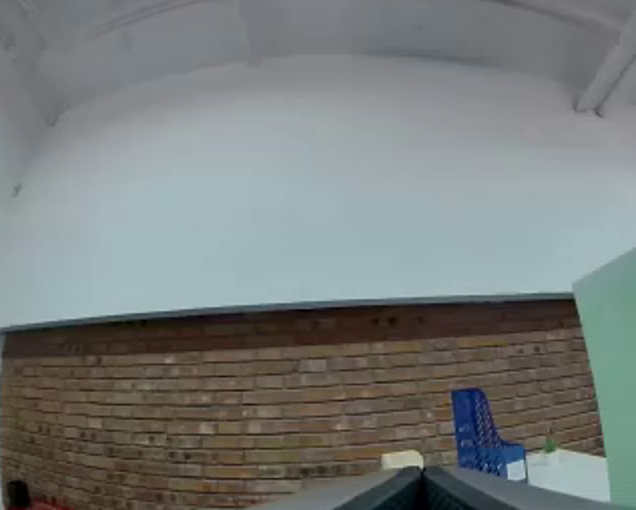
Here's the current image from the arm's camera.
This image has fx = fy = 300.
Camera distance of the surface at (247,368)?

around 121 cm

What's the z-distance of the surface at (610,237) from the camera?

around 105 cm

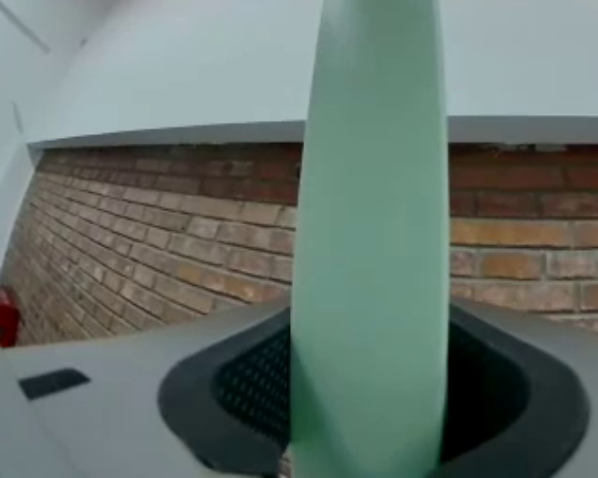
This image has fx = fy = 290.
Camera distance of the folder located at (371,251)?

around 9 cm

What's the z-distance of the surface at (581,165) from the camera?

around 36 cm

